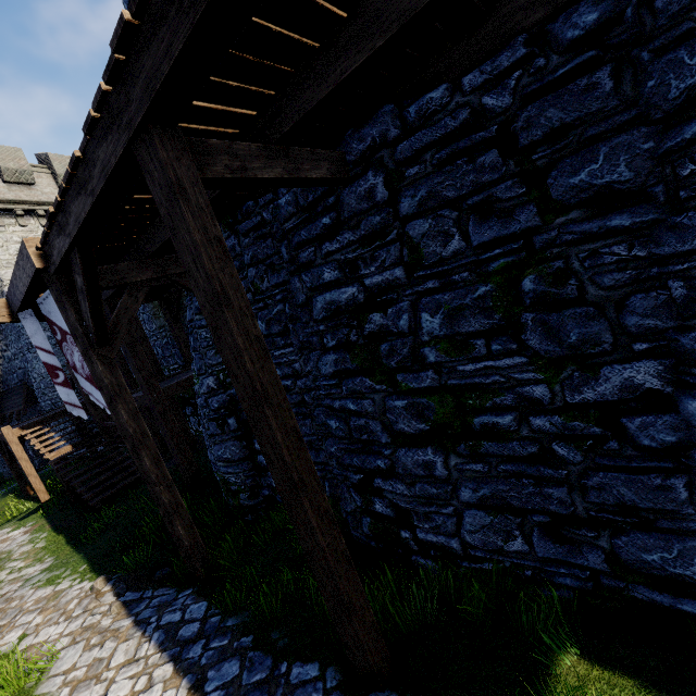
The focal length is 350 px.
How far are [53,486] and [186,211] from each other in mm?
18202

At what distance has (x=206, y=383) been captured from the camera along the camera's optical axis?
709 cm

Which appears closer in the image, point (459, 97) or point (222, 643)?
point (459, 97)

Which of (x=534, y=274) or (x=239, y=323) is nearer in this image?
(x=239, y=323)

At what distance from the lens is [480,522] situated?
4.07m

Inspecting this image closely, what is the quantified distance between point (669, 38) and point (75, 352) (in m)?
9.39

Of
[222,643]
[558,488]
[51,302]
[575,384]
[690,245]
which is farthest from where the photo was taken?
[51,302]

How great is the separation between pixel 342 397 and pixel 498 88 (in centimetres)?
403

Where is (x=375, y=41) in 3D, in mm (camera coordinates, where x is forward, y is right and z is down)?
(2584, 206, -2273)

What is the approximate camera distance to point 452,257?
3.83m

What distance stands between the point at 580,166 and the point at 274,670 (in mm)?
6115

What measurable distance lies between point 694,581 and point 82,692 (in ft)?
23.5

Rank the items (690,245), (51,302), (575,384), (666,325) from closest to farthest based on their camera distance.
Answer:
(690,245) < (666,325) < (575,384) < (51,302)

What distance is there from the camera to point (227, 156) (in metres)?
3.10

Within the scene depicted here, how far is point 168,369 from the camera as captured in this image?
15.8 m

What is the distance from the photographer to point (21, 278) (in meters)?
5.81

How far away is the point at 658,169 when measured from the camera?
2727mm

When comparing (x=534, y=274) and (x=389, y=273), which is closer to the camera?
(x=534, y=274)

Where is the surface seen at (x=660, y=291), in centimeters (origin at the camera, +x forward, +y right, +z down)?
(285, 256, -46)

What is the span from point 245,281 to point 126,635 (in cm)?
584

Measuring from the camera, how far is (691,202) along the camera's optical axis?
8.63ft

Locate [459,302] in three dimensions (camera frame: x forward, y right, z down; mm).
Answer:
(3826, 1226, -496)

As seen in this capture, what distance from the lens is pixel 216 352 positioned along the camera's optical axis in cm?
698
